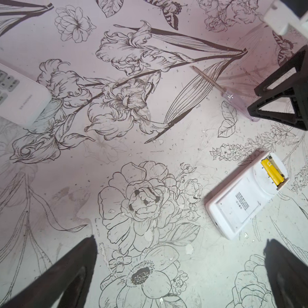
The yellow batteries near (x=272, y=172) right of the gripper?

yep

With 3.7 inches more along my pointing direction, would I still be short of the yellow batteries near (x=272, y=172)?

yep

